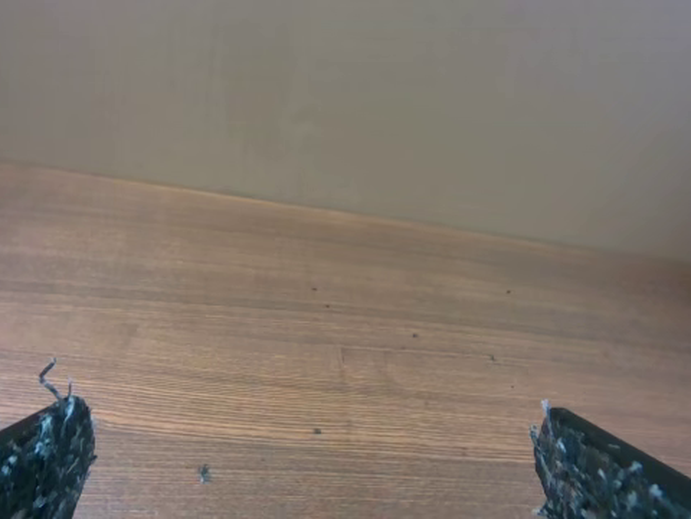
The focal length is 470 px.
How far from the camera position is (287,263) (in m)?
0.488

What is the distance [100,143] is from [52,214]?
0.431 feet

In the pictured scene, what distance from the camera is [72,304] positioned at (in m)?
0.361

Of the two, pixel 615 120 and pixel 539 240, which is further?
pixel 539 240

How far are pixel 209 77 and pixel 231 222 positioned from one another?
6.79 inches

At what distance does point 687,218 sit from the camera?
2.318ft

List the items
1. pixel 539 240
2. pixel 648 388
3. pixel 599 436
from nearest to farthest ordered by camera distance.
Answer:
pixel 599 436 → pixel 648 388 → pixel 539 240

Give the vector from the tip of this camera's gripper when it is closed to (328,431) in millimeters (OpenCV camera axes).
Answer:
(-6, 81, 217)

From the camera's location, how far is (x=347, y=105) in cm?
57.3

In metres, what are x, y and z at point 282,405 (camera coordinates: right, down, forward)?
(-0.044, 0.102, 0.323)

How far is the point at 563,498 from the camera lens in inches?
3.47

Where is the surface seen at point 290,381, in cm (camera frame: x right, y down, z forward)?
(-4.1, 9.0, 34.3)

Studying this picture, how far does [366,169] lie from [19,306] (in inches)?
16.47

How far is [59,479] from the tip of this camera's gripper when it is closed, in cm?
4.8

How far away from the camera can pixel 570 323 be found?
50.9cm

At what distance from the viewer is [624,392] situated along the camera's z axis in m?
0.424

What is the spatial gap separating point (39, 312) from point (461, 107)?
1.657 ft

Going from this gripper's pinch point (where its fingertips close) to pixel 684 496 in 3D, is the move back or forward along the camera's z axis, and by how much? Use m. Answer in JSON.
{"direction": "back", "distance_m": 0.032}

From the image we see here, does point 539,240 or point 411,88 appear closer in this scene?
point 411,88

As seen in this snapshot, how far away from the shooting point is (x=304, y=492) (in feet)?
0.887

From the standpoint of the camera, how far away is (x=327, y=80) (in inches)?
21.84

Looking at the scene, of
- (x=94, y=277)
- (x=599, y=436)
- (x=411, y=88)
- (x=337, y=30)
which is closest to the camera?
(x=599, y=436)

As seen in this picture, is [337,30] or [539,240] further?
[539,240]

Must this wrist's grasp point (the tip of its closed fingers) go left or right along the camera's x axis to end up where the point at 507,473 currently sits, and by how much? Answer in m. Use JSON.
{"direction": "right", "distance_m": 0.114}

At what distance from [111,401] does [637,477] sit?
301 mm

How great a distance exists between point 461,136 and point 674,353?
0.340 m

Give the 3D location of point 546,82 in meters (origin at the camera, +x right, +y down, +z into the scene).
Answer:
(0.246, -0.217, 0.584)
